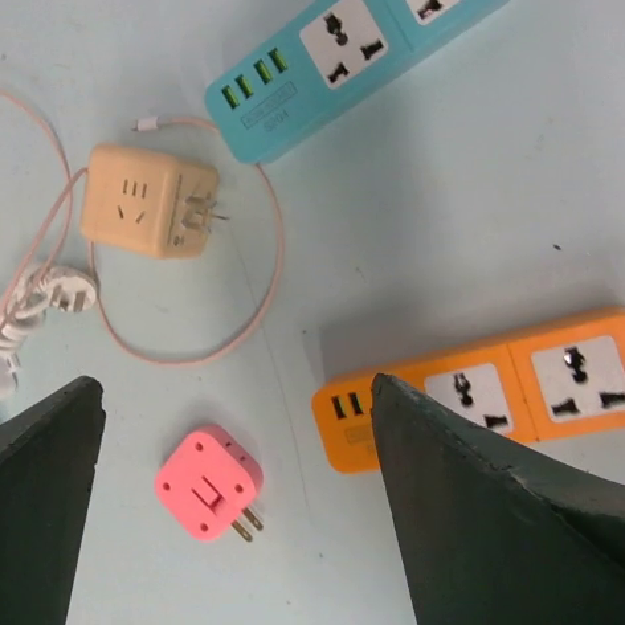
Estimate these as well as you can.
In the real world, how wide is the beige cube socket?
Roughly 74 mm
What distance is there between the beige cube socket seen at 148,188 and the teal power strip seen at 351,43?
Roughly 125 mm
